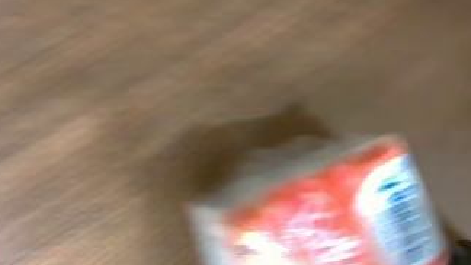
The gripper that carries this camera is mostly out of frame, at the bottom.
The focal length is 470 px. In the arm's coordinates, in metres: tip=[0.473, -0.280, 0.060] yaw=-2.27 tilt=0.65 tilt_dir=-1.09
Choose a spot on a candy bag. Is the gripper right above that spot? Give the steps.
Candy bag: pixel (320, 238)
Where the gripper would land: (161, 223)
Gap right in the picture: about 0.041 m
Gap up in the picture: about -0.001 m
Picture right, in the arm's axes = (cos(yaw), sin(yaw)) = (cos(-2.27), sin(-2.27)) = (-0.644, -0.765)
Picture up, in the arm's axes = (-sin(yaw), cos(yaw)) = (0.765, -0.644)
Move = gap right * picture right + gap up * picture up = 0.041 * (-0.644, -0.765) + (-0.001) * (0.765, -0.644) = (-0.027, -0.031) m
Target = tip + move = (0.473, -0.280) + (-0.027, -0.031) = (0.446, -0.311) m
Length of the move = sqrt((-0.027)^2 + (-0.031)^2) = 0.041 m
Lined up (within 0.02 m)? 0.041 >= 0.02, so no
